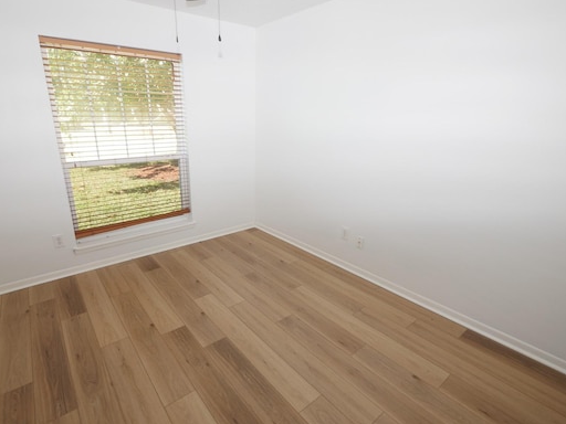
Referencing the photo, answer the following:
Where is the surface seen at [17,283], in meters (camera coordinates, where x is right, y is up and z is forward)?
(-2.16, -0.58, 2.14)

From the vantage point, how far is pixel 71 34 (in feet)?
6.64

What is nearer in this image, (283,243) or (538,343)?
(538,343)

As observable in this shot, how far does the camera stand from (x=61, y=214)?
226cm

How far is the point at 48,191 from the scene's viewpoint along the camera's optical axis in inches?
84.6

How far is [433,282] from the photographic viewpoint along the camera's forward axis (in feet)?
7.38

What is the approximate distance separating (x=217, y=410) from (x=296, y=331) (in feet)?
2.35

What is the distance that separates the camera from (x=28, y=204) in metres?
2.08

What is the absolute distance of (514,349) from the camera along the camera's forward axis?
77.2 inches

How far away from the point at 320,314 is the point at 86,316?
167 centimetres

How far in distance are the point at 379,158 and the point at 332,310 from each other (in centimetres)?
123

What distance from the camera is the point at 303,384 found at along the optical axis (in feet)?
5.21

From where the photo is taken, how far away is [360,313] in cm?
219

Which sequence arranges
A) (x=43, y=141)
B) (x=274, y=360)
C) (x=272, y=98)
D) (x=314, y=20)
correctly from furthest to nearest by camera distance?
1. (x=272, y=98)
2. (x=314, y=20)
3. (x=43, y=141)
4. (x=274, y=360)

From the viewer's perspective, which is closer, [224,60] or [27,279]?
[27,279]

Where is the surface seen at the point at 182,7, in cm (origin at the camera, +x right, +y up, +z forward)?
(-88, 179, 242)

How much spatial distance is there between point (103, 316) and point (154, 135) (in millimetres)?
1642

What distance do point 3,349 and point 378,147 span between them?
2884mm

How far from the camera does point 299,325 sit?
79.9 inches

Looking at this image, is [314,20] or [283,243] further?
[283,243]

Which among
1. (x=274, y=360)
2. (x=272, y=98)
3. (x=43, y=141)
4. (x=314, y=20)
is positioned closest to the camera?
(x=274, y=360)

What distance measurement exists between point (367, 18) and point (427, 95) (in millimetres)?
772

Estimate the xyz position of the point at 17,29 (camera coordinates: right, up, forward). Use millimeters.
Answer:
(-1853, 1274, 1811)
